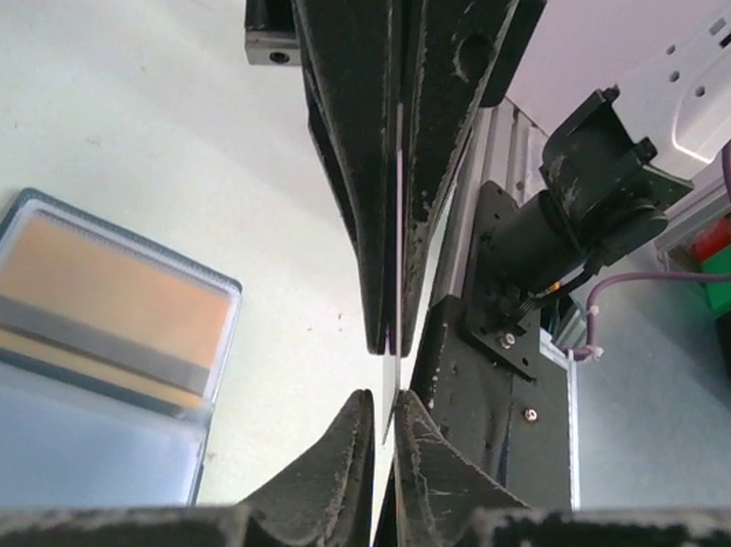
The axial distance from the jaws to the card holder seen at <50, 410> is 0.03 m.
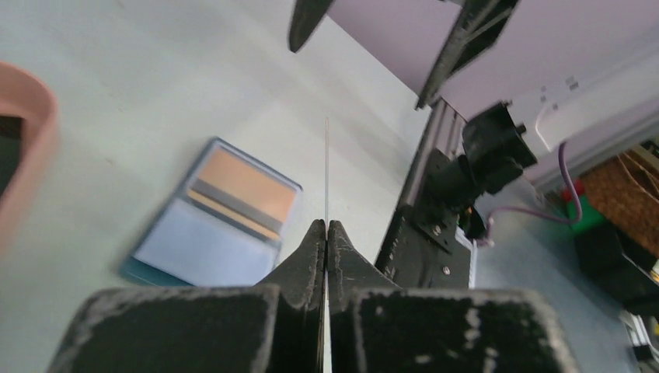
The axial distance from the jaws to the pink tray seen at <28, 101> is 0.12 m.
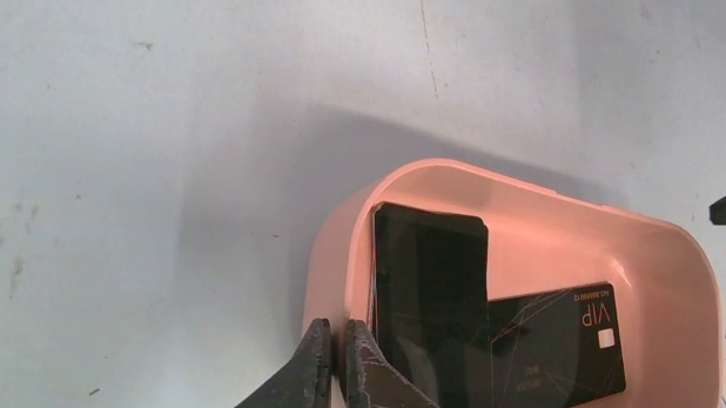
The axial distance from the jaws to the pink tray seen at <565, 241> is 0.08 m.
